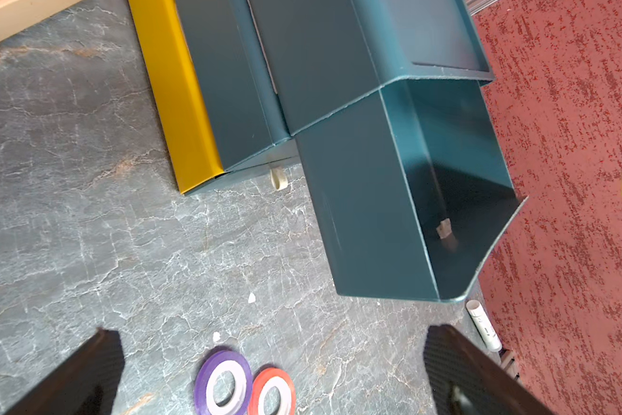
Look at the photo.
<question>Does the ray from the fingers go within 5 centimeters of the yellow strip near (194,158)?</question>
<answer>No</answer>
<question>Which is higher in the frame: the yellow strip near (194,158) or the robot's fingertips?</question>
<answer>The yellow strip near (194,158)</answer>
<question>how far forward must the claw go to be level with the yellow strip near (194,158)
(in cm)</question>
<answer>17.4 centimeters</answer>
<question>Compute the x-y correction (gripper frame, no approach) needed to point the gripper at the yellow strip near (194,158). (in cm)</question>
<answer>Left: 6.5 centimeters, down: 2.9 centimeters</answer>
